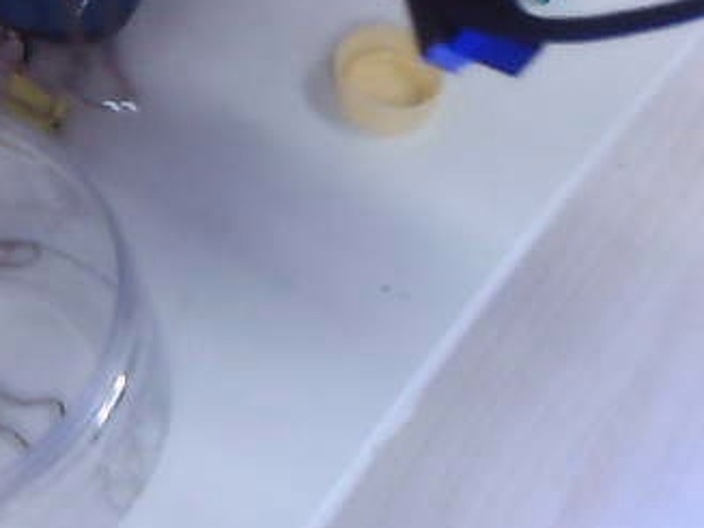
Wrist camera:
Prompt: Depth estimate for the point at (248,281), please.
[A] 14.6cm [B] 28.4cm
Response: [B] 28.4cm

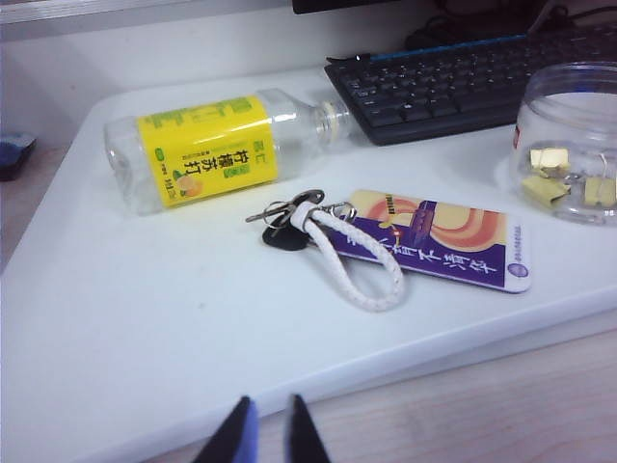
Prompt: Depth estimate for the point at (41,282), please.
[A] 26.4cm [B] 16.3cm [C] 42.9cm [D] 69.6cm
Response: [A] 26.4cm

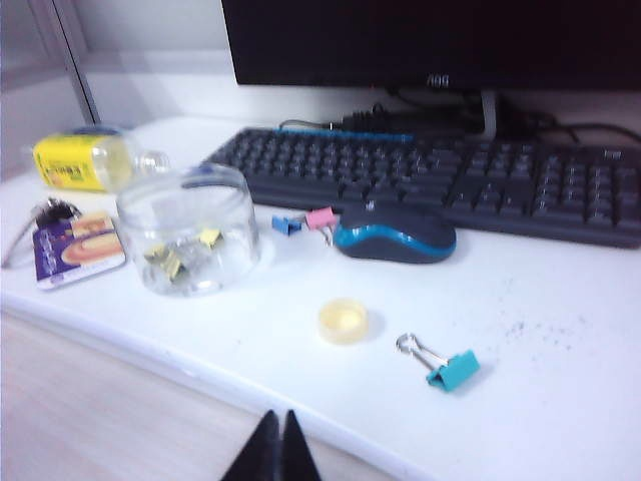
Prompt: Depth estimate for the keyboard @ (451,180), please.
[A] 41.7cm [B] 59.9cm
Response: [A] 41.7cm

